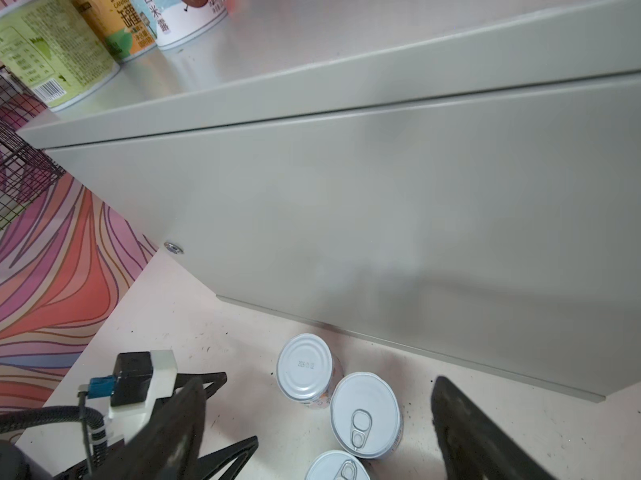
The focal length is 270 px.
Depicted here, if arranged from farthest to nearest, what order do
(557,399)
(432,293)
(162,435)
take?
(557,399) > (432,293) > (162,435)

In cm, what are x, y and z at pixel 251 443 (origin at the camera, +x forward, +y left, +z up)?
(27.3, 7.0, -19.4)

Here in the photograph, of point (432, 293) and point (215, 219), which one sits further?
point (215, 219)

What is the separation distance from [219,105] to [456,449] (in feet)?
0.56

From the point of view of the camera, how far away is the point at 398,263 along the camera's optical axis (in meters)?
0.21

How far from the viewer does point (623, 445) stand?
0.27m

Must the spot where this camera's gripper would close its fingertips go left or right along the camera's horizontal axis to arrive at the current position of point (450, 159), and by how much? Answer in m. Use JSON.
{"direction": "right", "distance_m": 0.063}

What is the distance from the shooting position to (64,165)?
27.5 cm

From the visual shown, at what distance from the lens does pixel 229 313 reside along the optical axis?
1.612ft

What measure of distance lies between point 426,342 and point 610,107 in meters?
0.28

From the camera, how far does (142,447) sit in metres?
0.06

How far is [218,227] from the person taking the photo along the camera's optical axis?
10.51 inches

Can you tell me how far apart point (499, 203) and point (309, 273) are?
182 millimetres

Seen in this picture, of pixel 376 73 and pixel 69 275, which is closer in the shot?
pixel 376 73

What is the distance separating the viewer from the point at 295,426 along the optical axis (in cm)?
35.6

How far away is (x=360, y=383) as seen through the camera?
12.07 inches

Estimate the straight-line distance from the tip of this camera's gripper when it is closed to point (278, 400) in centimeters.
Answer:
33.3

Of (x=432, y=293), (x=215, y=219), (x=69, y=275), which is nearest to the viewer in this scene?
(x=432, y=293)

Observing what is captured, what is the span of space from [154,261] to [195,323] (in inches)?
9.68

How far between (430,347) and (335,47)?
1.048 feet

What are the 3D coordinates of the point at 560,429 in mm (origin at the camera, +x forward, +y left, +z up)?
(283, -245, -182)

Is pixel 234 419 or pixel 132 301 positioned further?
pixel 132 301

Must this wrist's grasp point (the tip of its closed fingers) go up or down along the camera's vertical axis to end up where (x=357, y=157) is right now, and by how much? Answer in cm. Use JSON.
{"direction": "up", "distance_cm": 9.1}

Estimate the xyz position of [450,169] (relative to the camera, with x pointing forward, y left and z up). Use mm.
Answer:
(130, -61, 32)

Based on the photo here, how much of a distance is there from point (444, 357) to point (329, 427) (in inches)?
6.58

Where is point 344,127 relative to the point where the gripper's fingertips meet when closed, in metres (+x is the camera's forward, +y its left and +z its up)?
(0.036, -0.015, 0.101)

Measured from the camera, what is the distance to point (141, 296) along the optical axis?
1.946 feet
